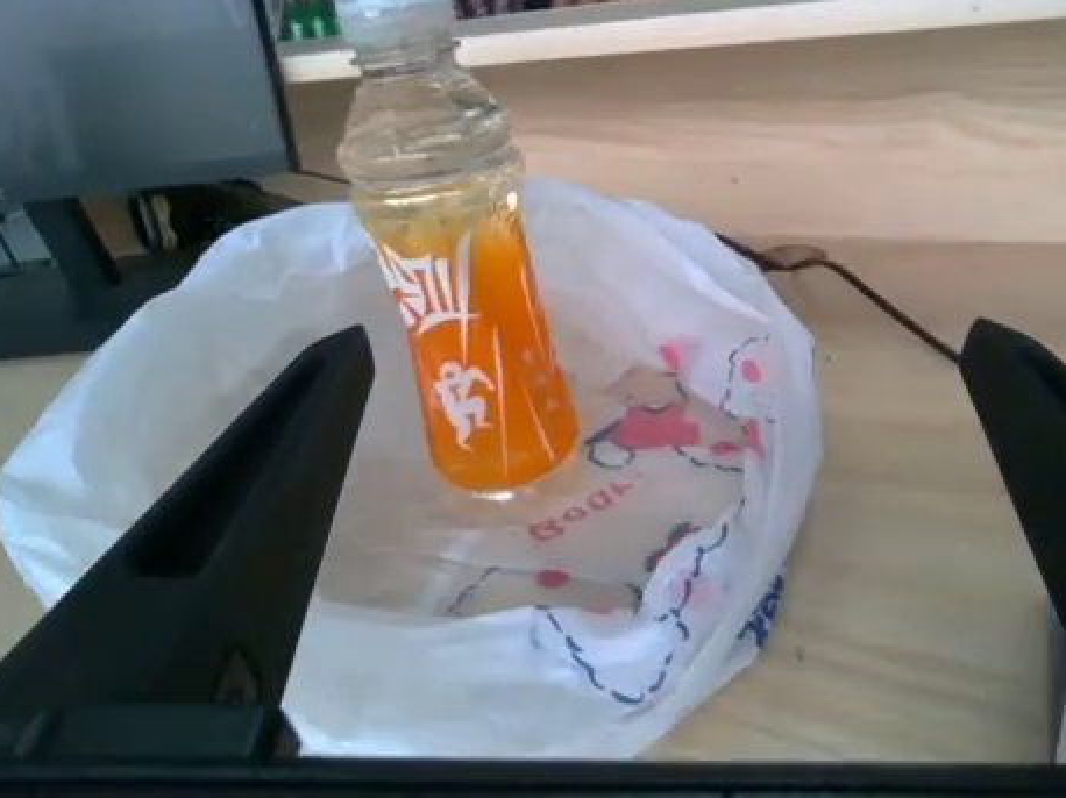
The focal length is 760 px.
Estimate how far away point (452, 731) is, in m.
0.237
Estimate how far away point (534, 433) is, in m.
0.350
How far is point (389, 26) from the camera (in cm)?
26.8
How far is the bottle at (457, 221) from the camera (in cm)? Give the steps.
Physical span ~ 6.2 cm
Edge pixels: (372, 248), (519, 203)
Apparent span = sqrt((519 - 372)**2 + (248 - 203)**2) = 154 px
Depth = focal length * physical span / apparent span = 760 * 6.2 / 154 = 30.6 cm
